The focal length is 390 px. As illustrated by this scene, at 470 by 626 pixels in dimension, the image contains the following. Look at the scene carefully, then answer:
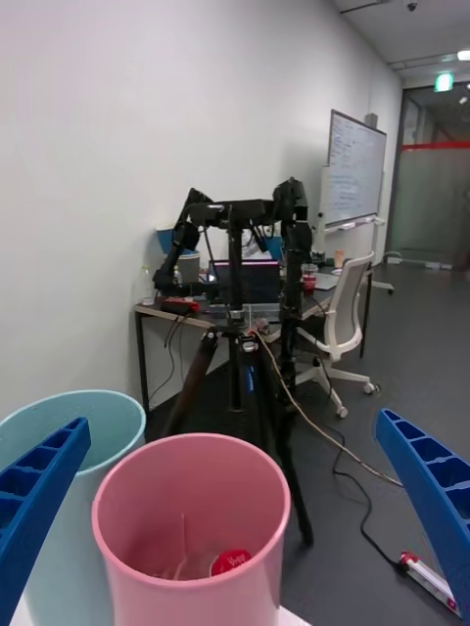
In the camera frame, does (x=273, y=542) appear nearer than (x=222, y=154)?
Yes

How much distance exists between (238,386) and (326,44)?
3.622m

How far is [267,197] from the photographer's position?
2.937 m

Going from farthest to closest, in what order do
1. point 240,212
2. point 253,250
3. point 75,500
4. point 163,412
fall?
1. point 253,250
2. point 163,412
3. point 240,212
4. point 75,500

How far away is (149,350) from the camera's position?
2.139 metres

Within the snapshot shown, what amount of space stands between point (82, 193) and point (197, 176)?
789 mm

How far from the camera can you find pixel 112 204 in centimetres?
176.1

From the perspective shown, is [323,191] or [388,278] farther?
[388,278]

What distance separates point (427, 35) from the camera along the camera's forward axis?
4.174 m

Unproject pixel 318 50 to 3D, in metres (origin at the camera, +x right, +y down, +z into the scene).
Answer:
(0.750, -2.276, 3.244)

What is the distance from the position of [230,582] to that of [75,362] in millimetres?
1643

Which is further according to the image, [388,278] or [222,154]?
[388,278]

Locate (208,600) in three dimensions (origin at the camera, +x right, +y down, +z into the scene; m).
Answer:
(-0.016, 0.193, 0.258)

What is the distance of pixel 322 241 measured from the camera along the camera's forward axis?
3204mm

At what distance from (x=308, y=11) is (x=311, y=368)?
2.820 meters

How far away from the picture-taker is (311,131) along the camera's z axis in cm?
338.1

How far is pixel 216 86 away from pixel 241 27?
0.469 metres

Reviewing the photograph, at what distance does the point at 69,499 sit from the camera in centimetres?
35.3

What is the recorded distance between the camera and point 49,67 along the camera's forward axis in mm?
1423

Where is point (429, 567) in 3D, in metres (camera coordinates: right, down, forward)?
(0.702, 0.893, 1.342)

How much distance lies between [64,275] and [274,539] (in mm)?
1564

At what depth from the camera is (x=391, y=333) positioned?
11.468ft

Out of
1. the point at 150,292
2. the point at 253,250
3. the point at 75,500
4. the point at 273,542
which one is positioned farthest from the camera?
the point at 253,250
